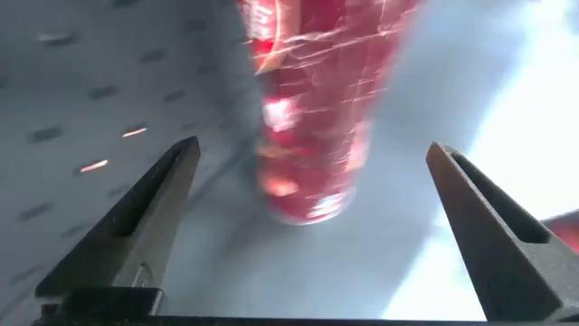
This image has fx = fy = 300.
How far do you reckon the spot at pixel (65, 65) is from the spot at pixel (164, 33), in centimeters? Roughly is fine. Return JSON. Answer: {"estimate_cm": 4}
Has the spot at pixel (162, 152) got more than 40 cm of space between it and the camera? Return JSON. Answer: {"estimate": false}
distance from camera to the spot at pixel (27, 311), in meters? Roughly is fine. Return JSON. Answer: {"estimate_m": 0.14}
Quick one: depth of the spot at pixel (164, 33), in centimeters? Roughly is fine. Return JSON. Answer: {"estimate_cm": 12}
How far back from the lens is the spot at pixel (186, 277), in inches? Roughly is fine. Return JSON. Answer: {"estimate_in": 8}
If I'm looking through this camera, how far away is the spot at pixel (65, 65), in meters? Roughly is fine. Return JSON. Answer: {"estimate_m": 0.10}
